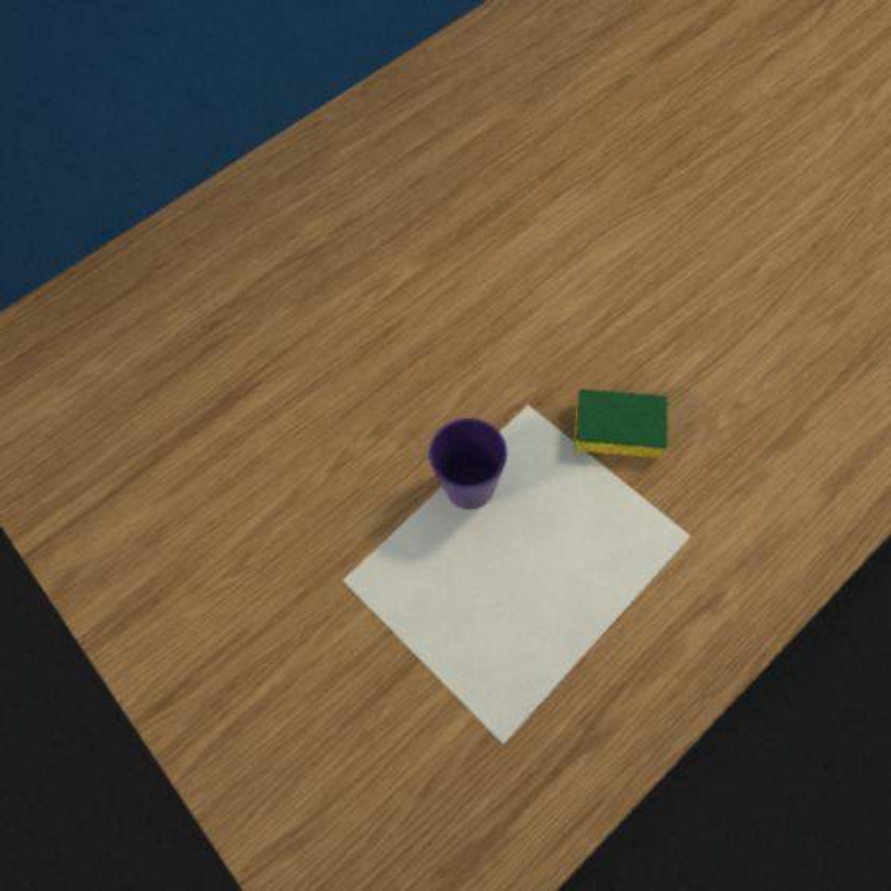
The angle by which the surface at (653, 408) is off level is 0°.
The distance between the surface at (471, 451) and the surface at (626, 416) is 154 mm.
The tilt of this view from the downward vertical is 26°.
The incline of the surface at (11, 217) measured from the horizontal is 90°.
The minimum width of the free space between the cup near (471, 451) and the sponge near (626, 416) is 82 mm.
